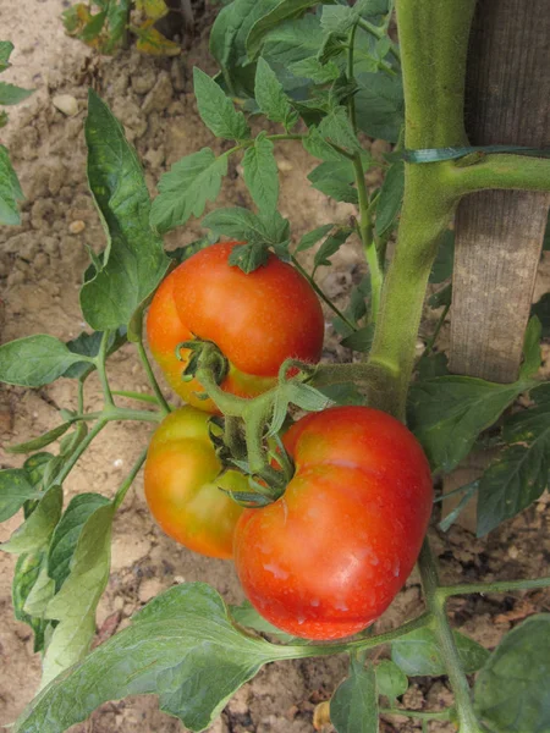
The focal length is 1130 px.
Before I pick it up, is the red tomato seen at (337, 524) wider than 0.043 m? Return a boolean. true
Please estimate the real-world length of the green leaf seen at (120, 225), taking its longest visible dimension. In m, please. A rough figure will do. 0.09
